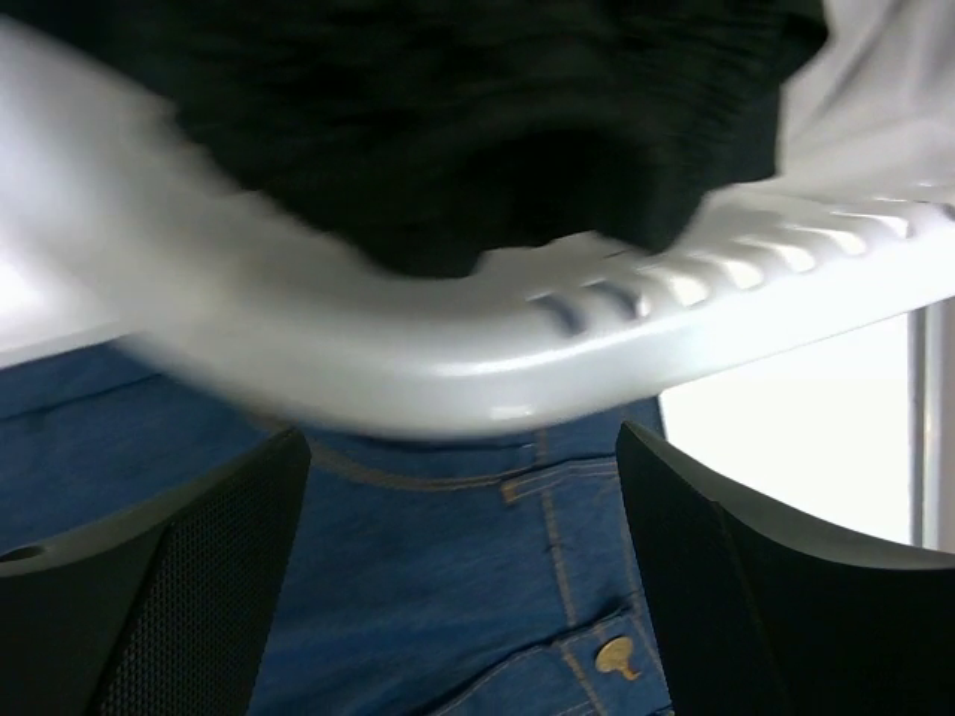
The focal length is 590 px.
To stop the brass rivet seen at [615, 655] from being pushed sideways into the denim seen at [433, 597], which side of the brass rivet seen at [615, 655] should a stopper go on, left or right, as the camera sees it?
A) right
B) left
B
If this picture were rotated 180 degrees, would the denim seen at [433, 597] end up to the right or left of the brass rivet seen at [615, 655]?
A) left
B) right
B
